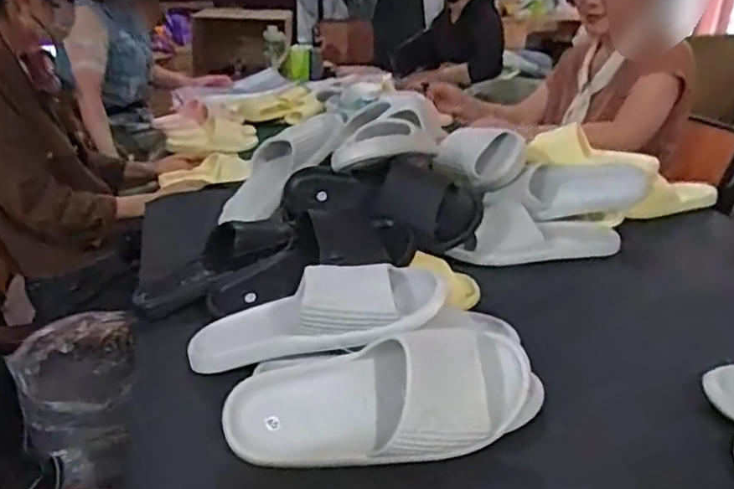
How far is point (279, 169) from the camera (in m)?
0.947
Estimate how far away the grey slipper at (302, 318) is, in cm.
65.7
